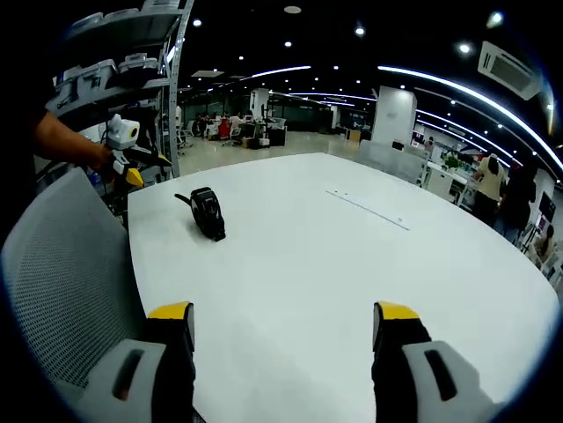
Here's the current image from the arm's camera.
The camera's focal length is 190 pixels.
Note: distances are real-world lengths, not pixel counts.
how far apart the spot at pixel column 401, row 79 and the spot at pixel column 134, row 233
My estimate is 580 centimeters.
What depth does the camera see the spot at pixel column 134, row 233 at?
The spot at pixel column 134, row 233 sits about 33 centimeters away.
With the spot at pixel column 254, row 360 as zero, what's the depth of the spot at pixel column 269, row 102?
Around 511 centimeters, I think.
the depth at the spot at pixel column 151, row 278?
It's about 24 centimeters away.
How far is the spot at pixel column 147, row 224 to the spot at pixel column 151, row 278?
approx 19 centimeters
